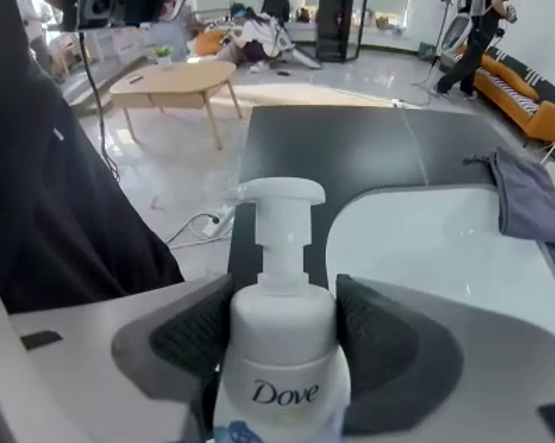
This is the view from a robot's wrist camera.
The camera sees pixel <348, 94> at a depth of 1.7 m.
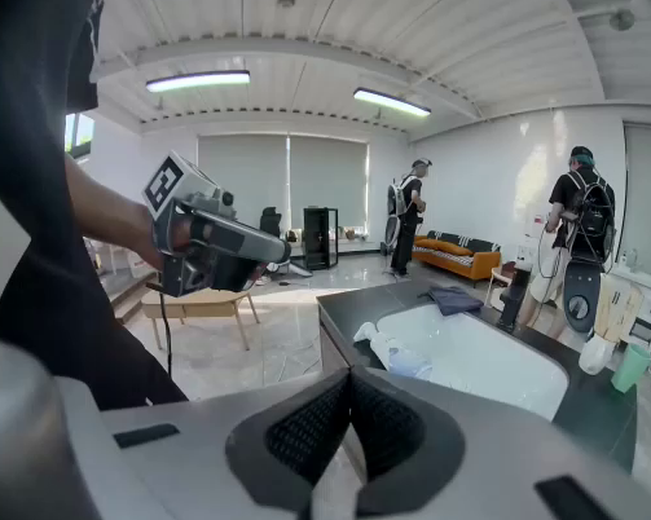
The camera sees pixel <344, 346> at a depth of 0.4 m.
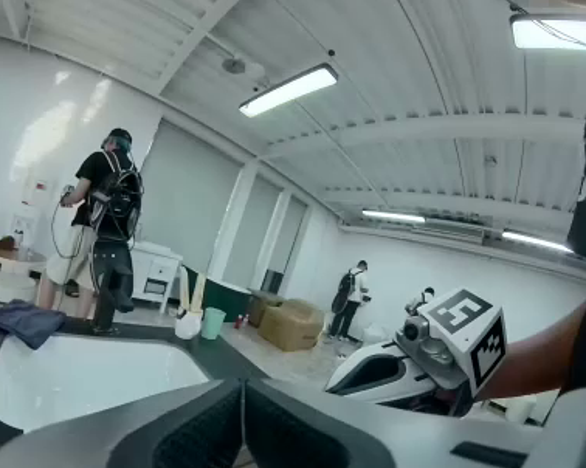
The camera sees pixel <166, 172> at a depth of 3.0 m.
